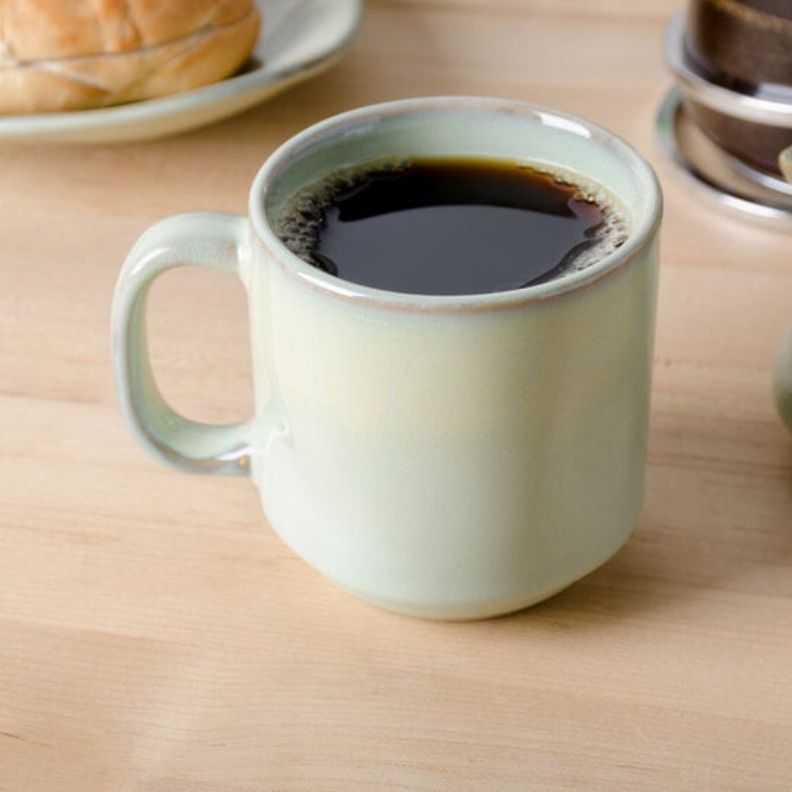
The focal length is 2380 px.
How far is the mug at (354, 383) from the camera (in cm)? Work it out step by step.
Edge pixels: (113, 359), (651, 359)
True span ≈ 11.4 cm
Span in the image = 651 - 113 = 538 px
Distance = focal length * true span / span in the image = 2380 * 11.4 / 538 = 50.4 cm
